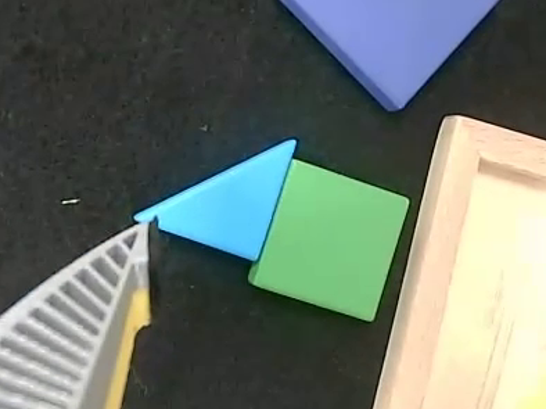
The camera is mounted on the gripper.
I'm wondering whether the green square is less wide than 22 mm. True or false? False.
